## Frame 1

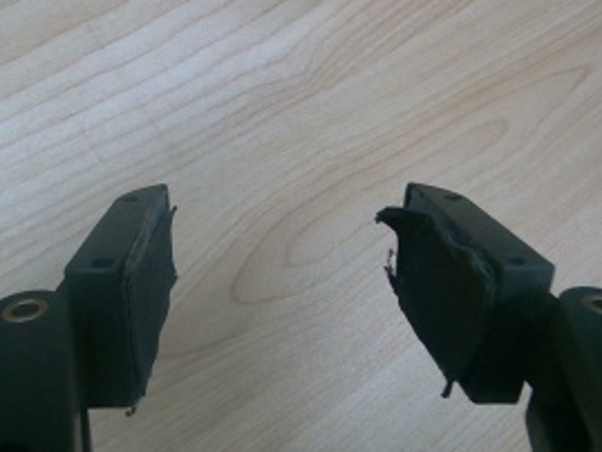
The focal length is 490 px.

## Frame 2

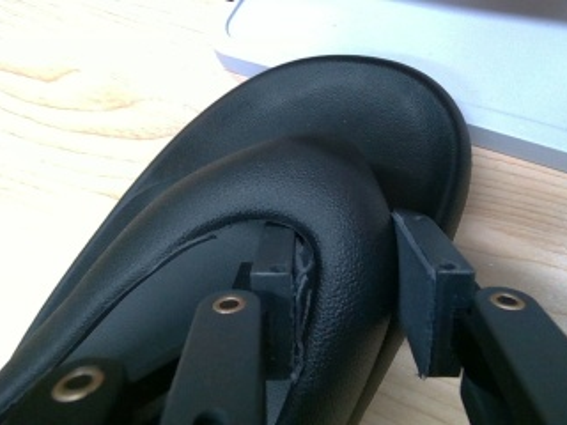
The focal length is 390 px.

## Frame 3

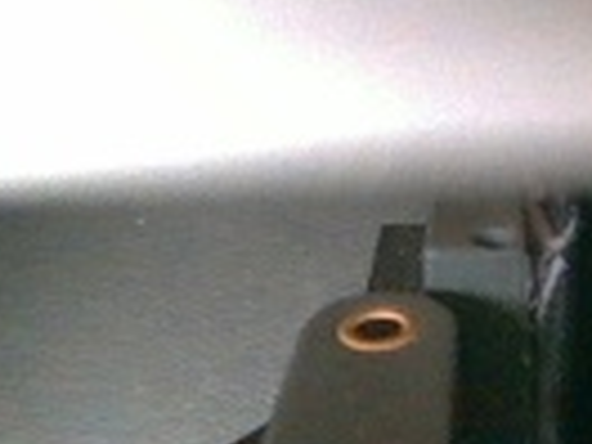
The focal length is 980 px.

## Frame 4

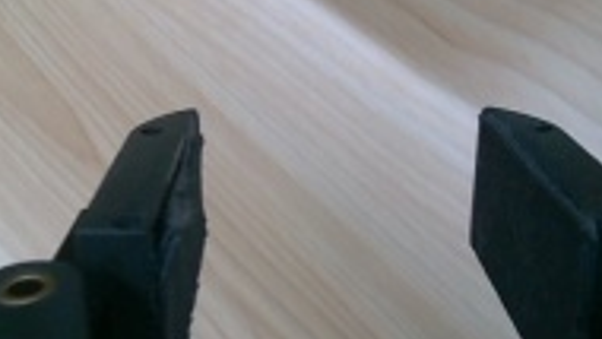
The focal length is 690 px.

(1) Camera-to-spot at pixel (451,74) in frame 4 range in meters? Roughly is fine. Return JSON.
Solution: {"result_m": 0.22}
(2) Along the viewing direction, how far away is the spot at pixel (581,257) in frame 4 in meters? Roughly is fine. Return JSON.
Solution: {"result_m": 0.07}
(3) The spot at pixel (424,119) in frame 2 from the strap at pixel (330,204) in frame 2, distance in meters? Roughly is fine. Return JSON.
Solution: {"result_m": 0.06}
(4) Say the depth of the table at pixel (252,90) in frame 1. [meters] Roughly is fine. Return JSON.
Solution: {"result_m": 0.18}
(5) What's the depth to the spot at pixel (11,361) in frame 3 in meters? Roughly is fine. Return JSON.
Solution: {"result_m": 0.16}
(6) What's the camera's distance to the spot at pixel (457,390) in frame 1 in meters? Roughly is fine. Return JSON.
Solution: {"result_m": 0.17}
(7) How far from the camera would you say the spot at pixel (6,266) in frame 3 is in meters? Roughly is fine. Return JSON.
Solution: {"result_m": 0.16}
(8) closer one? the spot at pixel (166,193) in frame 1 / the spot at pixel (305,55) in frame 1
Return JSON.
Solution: {"result": "spot at pixel (166,193) in frame 1"}
